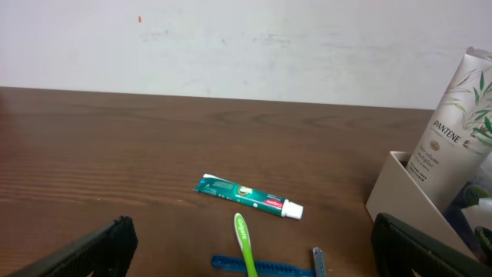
(1) Does nudging the white tube toward the left edge of the picture mean closing in on the toothpaste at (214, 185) sideways?
[A] no
[B] yes
Solution: B
(2) Does nudging the white tube on its right side, as the camera sees it, move it farther or closer, relative to the toothpaste?
[A] farther
[B] closer
Solution: B
(3) A shout from the camera bounces off each object. Which of the white tube or the toothpaste sends its echo back quicker?
[A] the toothpaste
[B] the white tube
Solution: B
